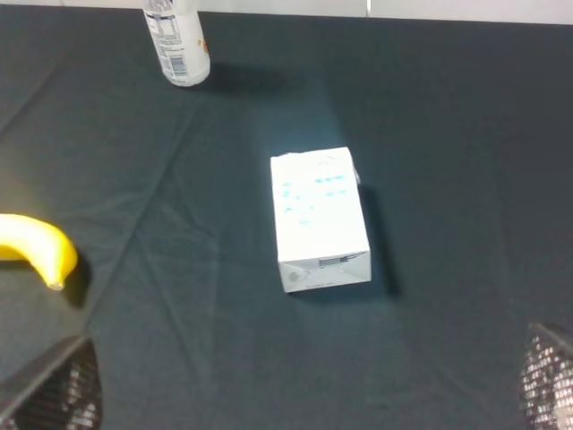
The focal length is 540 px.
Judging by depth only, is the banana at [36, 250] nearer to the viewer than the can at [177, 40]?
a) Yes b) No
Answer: a
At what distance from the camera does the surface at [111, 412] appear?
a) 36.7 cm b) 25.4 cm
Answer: a
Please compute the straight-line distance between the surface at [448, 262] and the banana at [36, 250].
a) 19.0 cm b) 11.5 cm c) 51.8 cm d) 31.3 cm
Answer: d
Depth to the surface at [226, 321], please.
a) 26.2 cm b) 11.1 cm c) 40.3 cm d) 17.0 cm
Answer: c
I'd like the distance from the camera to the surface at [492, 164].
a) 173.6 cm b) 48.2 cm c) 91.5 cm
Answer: b
